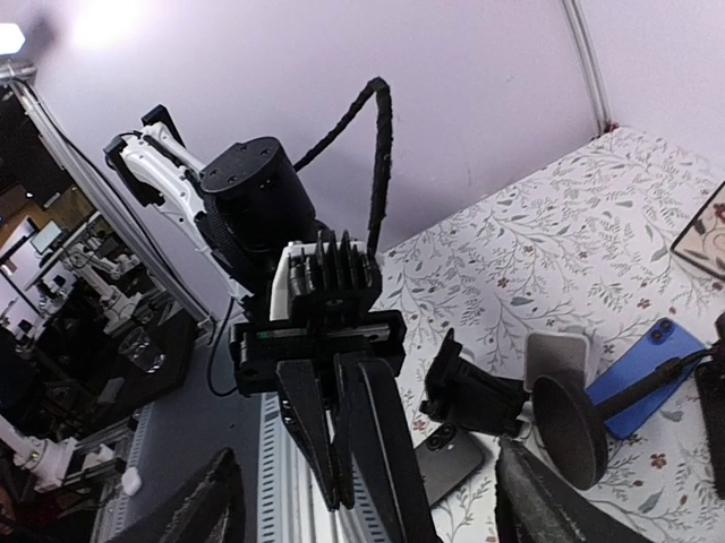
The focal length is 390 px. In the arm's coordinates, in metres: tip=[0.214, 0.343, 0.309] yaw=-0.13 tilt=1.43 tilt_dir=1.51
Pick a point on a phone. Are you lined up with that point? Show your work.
Phone: pixel (450, 462)
Where the gripper would land if lowered straight down: (369, 466)
Gap right in the image ~ -0.045 m (as if seen from straight overhead; perspective puts the point's pixel right of the landing spot)
Gap up in the image ~ 0.137 m
Image right, in the arm's axes = (cos(yaw), sin(yaw)) = (cos(-0.13), sin(-0.13)) = (0.992, -0.130)
Image up, in the arm's axes = (-sin(yaw), cos(yaw)) = (0.130, 0.992)
Move = gap right * image right + gap up * image up = -0.045 * (0.992, -0.130) + 0.137 * (0.130, 0.992) = (-0.027, 0.142) m
New position = tip + move = (0.214, 0.343) + (-0.027, 0.142) = (0.187, 0.485) m
Length of the move = sqrt((-0.027)**2 + 0.142**2) = 0.145 m
Lined up (within 0.02 m)? 0.145 >= 0.02, so no
